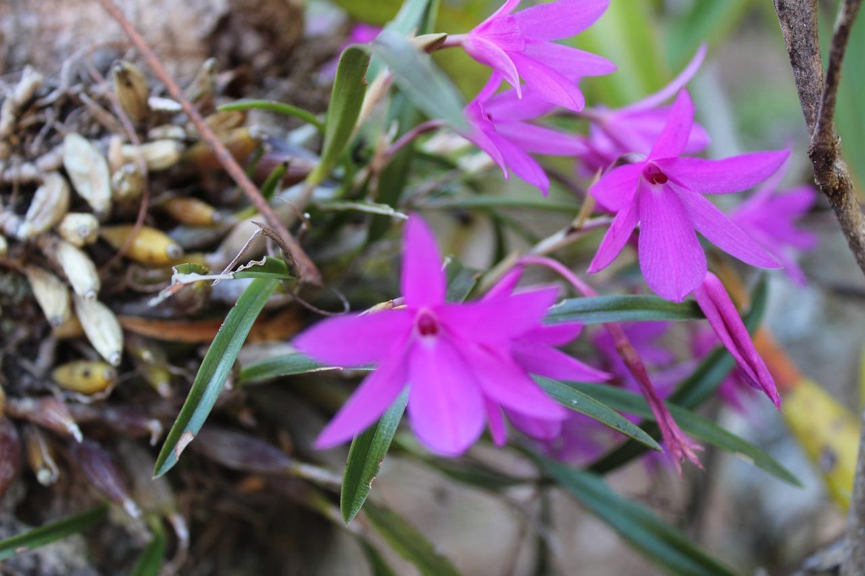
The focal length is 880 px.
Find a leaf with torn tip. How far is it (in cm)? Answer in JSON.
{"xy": [213, 371], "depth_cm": 13.8}
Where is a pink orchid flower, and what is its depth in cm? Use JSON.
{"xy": [436, 356], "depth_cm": 11.2}
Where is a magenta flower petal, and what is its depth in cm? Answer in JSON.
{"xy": [722, 170], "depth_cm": 12.8}
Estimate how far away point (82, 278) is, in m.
0.155
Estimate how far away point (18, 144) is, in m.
0.172
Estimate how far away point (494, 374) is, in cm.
11.2
